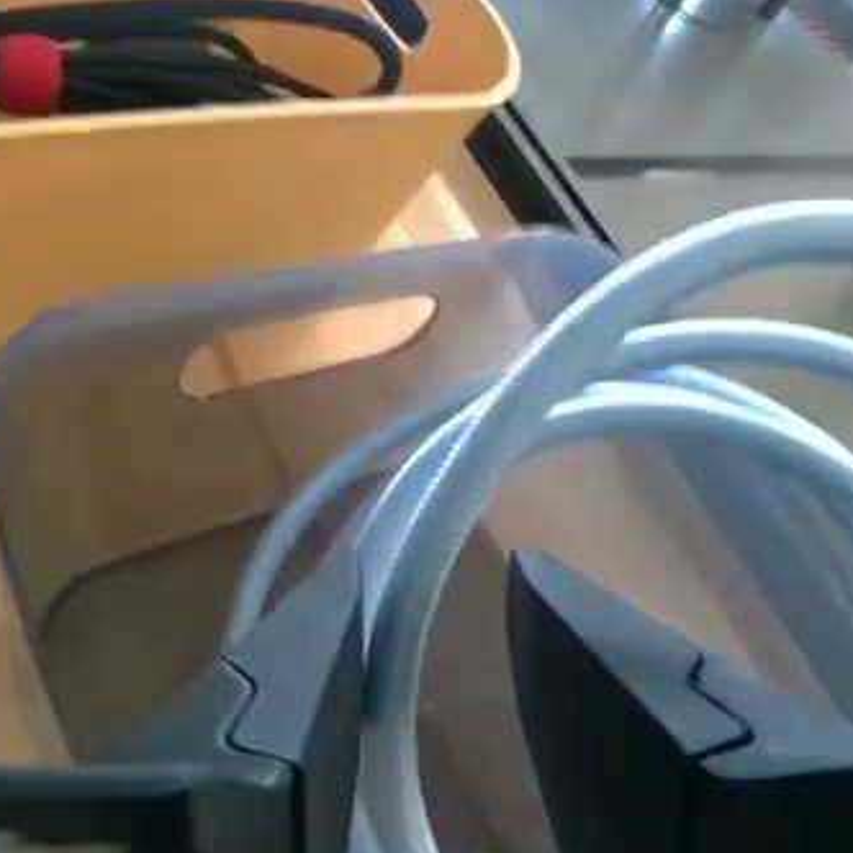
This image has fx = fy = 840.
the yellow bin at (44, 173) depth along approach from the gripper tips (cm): 6.5
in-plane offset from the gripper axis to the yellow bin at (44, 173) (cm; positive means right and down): [-7.1, -5.1]
